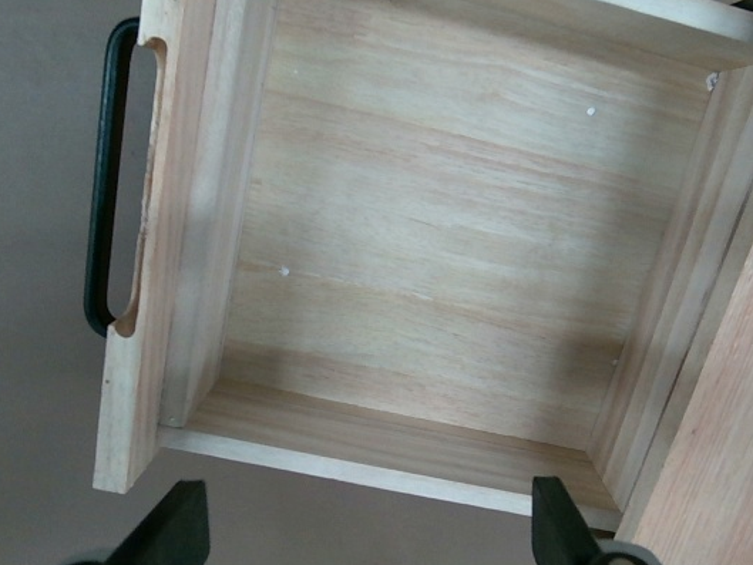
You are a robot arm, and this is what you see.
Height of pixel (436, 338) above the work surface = 209 mm
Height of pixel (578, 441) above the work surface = 209 mm
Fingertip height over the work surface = 413 mm
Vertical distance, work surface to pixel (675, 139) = 211 mm
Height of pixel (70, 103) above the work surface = 0 mm
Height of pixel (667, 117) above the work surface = 212 mm
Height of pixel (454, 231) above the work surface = 210 mm
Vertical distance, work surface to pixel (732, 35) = 283 mm
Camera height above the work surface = 558 mm
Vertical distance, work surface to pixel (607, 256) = 208 mm
